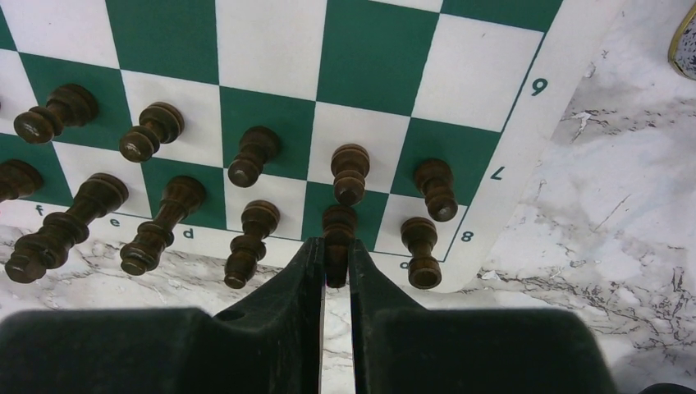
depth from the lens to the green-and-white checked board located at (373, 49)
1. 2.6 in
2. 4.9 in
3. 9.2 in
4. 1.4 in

2

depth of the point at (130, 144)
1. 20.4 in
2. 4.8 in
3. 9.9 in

2

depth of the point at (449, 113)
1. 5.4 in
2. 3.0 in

1

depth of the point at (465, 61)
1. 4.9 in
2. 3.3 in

1

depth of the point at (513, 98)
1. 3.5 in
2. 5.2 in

2

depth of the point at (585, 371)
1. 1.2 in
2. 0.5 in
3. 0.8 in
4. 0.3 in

1

